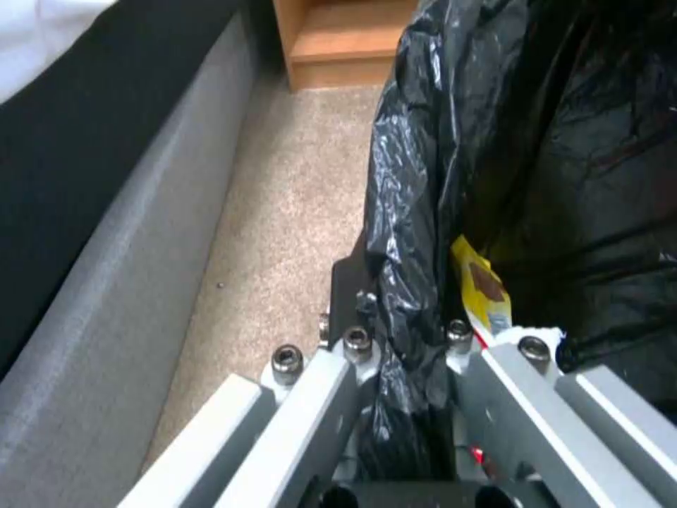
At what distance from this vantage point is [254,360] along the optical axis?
48.6 cm

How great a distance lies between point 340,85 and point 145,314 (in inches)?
22.19

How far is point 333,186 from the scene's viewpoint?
2.077 feet

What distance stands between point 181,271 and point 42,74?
0.814 ft

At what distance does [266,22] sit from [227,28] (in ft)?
0.82

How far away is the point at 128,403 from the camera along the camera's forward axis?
405 millimetres

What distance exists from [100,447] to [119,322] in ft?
0.34

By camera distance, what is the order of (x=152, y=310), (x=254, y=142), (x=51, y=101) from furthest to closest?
(x=254, y=142), (x=152, y=310), (x=51, y=101)

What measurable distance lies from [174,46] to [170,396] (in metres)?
0.36

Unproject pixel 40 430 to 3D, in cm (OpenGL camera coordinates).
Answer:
(-26.7, -12.0, -30.6)

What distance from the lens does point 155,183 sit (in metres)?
0.43

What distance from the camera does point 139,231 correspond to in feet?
1.34

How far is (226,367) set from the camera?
0.49 metres

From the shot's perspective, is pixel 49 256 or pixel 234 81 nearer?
pixel 49 256

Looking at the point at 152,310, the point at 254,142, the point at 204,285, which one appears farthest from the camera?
the point at 254,142

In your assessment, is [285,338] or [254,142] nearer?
[285,338]

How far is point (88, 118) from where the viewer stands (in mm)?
349

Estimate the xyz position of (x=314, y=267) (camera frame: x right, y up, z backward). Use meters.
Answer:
(-0.033, -0.015, -0.549)

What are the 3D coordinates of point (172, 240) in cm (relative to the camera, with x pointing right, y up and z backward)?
(-22.8, 1.4, -47.8)

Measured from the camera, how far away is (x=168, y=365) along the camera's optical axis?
480 millimetres

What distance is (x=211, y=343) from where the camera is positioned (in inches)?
20.08

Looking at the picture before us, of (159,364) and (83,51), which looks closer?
(83,51)

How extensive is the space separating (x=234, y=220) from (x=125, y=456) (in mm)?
325
